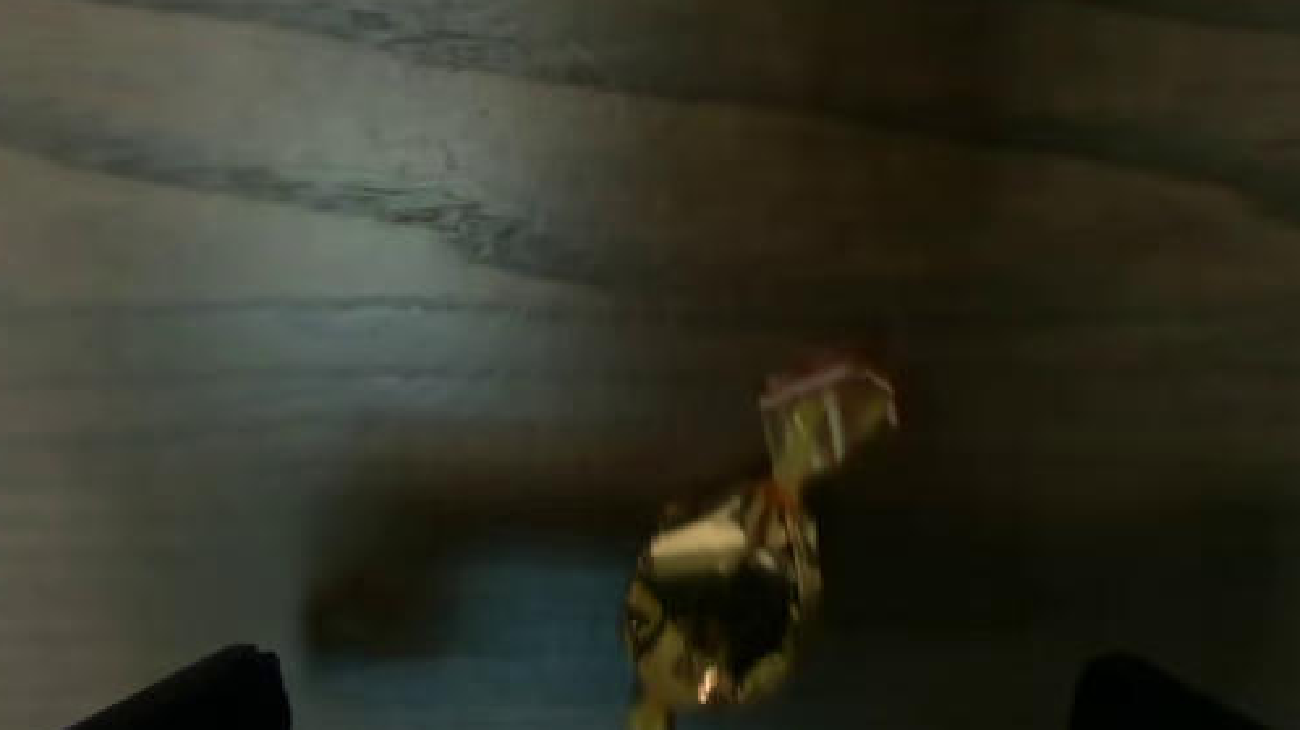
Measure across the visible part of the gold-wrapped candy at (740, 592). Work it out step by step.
Actual size ≈ 2.0 cm
Endpoints: (643, 550), (808, 623)
Size in the image = √((808 − 643)² + (623 − 550)²) = 180 px
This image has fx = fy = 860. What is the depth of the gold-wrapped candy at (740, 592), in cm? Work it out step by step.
Depth = focal length × actual size / size in the image = 860 × 2.0 / 180 = 9.6 cm
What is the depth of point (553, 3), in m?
0.09
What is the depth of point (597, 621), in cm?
10.5
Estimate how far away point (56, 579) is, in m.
0.10
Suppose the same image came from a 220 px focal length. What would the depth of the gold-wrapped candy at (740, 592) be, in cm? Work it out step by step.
Depth = focal length × actual size / size in the image = 220 × 2.0 / 180 = 2.4 cm
